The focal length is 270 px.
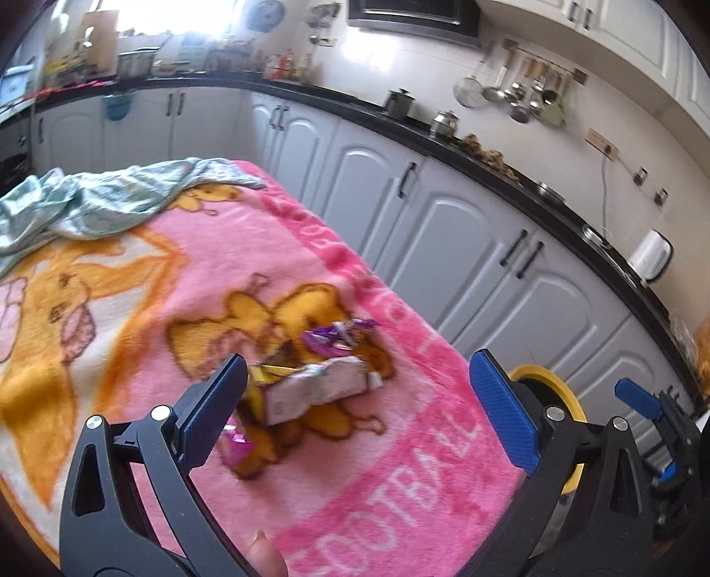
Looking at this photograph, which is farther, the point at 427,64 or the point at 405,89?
the point at 405,89

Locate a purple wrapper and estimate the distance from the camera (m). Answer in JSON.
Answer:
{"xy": [339, 337], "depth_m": 0.274}

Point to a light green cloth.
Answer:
[102,204]

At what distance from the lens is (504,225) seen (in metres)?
0.668

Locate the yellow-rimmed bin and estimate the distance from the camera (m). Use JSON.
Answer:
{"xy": [557, 390], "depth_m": 0.418}

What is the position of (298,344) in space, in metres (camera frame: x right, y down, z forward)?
(-0.055, 0.061, 0.259)

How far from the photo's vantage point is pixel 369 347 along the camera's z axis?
294 millimetres

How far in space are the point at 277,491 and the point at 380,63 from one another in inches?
71.36

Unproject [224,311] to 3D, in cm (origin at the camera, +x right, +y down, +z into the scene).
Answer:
(-13.5, 3.0, 25.8)

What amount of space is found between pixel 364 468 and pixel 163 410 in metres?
0.181

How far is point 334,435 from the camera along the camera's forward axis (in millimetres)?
203

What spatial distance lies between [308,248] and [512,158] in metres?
1.126

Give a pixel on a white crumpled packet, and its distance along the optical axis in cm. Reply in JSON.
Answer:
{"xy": [317, 388], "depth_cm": 20.3}

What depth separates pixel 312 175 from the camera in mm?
1093

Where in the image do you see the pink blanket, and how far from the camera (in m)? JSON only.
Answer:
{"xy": [337, 497], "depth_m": 0.160}

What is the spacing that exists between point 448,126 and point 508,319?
2.576ft

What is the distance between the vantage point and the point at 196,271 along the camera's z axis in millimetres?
281

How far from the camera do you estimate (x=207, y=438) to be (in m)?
0.069

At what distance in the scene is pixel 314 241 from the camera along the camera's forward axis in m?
0.413

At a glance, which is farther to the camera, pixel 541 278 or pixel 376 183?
pixel 376 183

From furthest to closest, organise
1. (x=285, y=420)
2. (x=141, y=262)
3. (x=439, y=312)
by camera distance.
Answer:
(x=439, y=312) > (x=141, y=262) > (x=285, y=420)

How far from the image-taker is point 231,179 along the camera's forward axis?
18.47 inches

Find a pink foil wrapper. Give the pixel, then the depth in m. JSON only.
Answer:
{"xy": [240, 442], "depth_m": 0.152}
